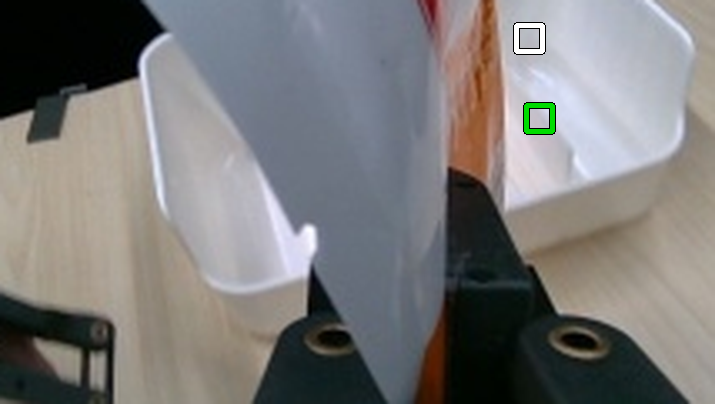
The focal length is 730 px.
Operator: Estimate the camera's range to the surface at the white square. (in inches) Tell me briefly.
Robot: Roughly 16.7 inches.
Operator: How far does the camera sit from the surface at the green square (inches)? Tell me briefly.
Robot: Around 13.5 inches.
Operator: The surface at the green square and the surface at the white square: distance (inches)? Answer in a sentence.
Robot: I'd say 4.0 inches.
